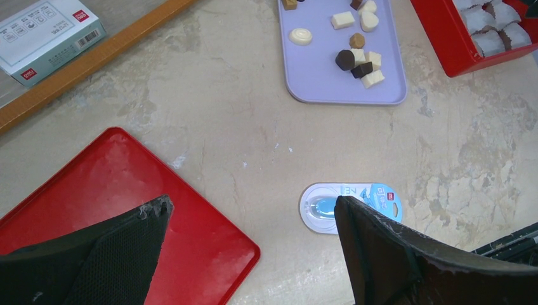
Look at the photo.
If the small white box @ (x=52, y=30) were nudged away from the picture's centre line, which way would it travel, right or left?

left

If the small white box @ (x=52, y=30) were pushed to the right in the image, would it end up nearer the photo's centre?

yes

